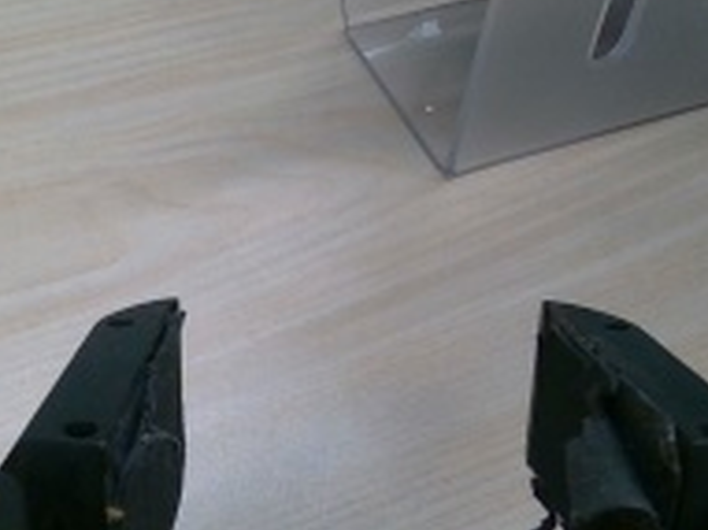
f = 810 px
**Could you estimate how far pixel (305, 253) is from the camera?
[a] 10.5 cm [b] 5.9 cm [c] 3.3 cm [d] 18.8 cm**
[d]

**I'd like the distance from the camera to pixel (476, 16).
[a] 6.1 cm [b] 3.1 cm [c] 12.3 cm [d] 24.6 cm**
[d]

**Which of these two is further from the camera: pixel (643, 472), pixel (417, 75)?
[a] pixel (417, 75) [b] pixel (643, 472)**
[a]

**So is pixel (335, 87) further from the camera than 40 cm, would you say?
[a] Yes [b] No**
[b]

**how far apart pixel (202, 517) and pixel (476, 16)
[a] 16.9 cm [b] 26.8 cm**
[a]

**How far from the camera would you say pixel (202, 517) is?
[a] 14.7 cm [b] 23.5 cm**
[a]

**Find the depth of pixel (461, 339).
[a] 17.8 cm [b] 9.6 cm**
[a]

